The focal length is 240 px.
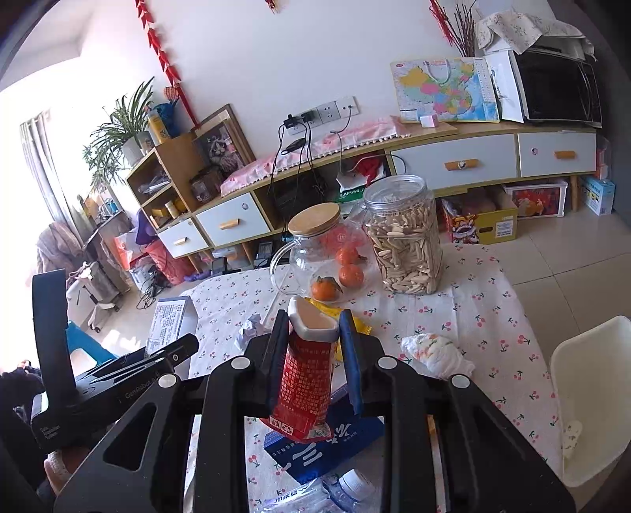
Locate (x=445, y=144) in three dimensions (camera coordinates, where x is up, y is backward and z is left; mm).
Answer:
(372, -654, -424)

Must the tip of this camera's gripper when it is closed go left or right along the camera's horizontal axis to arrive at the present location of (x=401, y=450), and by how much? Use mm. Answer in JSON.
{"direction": "right", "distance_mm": 19}

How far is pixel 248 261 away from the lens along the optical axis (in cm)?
124.2

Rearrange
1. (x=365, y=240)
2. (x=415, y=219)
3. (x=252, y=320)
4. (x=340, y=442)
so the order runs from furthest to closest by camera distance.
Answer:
(x=365, y=240)
(x=252, y=320)
(x=415, y=219)
(x=340, y=442)

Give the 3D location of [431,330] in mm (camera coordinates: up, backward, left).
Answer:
(-92, -274, -147)

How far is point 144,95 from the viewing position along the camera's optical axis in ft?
3.184

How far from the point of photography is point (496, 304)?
259 millimetres

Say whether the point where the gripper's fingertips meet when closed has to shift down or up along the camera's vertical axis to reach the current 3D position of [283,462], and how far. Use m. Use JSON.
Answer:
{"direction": "down", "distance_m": 0.156}

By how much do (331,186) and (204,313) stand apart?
28.07 inches

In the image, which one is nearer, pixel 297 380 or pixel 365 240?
pixel 297 380

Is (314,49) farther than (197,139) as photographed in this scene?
No

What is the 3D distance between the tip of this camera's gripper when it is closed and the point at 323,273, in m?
0.249

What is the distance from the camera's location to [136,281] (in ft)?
5.528

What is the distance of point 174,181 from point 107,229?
4.233 feet

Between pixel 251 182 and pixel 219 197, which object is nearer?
pixel 251 182

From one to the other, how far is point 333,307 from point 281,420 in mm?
263

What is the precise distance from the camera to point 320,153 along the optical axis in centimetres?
83.2

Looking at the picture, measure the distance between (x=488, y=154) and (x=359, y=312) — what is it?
730 millimetres

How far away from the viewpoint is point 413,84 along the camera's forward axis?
0.735 meters

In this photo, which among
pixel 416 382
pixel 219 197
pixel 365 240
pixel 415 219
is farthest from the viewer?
pixel 219 197

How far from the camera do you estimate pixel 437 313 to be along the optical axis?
28.9 cm

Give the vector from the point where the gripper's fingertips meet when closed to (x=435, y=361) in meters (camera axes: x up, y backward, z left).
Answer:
(-0.073, -0.089, -0.125)

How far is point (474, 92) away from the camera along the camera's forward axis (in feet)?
2.033

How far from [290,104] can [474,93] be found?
2.634 ft

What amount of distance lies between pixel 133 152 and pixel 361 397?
1.560 metres

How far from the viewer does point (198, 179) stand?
3.571ft

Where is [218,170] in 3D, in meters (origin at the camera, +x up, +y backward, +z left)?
(0.469, -1.182, 0.526)
